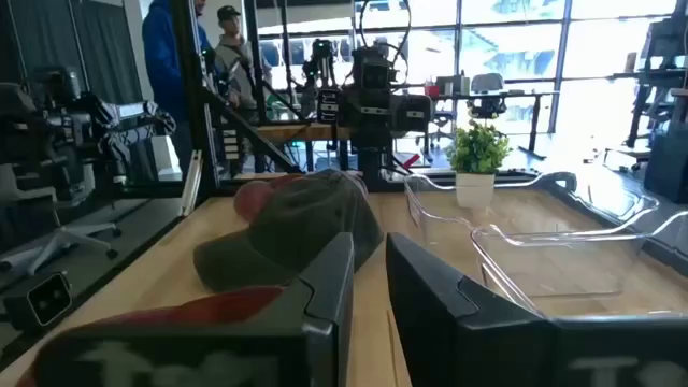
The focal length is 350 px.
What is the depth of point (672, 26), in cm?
289.8
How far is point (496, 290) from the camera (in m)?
0.406
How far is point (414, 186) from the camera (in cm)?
71.4
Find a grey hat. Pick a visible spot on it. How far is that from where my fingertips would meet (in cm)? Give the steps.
Where the fingertips would meet: pixel (376, 253), depth ~ 10.9 cm
Grey hat: pixel (316, 209), depth ~ 45.0 cm
Ahead = object depth - fingertip depth = 45.0 - 10.9 = 34.1 cm
Right of the fingertips ~ -4.3 cm
Down from the fingertips ~ 0.2 cm
Straight-line distance = sqrt(ahead**2 + right**2 + down**2) = sqrt(34.1**2 + (-4.3)**2 + 0.2**2) = 34.4 cm
